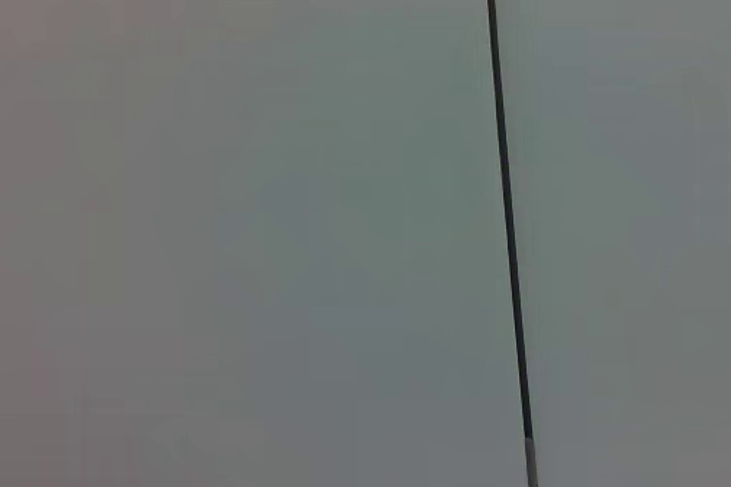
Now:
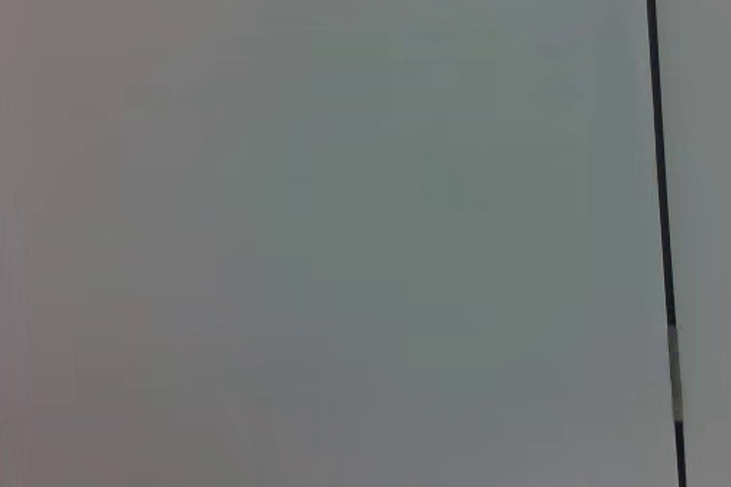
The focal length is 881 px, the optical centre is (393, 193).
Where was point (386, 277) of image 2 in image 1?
[248, 397]
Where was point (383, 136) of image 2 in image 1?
[247, 254]
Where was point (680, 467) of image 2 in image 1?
out of view
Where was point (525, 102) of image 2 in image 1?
[385, 221]
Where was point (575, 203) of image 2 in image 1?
[433, 320]
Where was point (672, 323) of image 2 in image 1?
[529, 435]
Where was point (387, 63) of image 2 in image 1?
[251, 181]
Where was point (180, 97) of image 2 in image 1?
[39, 213]
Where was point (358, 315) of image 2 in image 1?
[220, 437]
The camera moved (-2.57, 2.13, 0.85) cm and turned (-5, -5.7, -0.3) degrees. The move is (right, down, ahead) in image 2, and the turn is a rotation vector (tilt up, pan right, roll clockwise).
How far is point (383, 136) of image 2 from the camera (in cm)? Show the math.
Same point in image 1: (247, 254)
Lens distortion: small
Corrected for the turn = (247, 254) rotated by (5, 5.7, 0.3) degrees = (336, 176)
Parallax in x = 336 - 383 = -47 px
Pixels from centre = 336 - 393 = -57 px
Depth = (focal length * move right - pixels from centre * move ahead) / parallax = (881 * (-2.57) - (-57) * 0.85) / (-47) = (-2264.17 - (-48.45)) / (-47) = -2215.72 / (-47) = 47.1 cm
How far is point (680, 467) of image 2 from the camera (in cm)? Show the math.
Same point in image 1: out of view, so can't triangulate
Depth: about 43.6 cm
